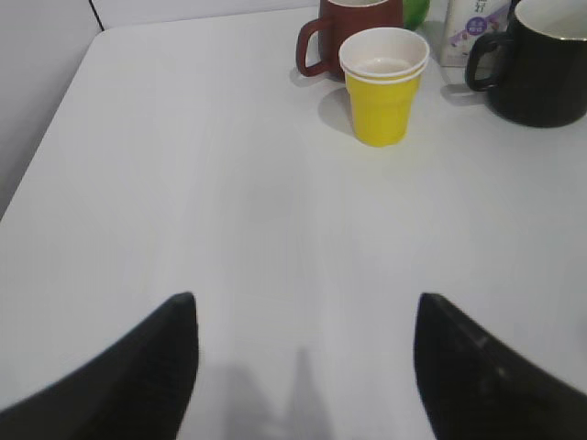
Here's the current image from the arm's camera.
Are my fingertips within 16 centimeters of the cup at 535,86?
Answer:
No
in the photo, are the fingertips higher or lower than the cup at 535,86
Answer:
Lower
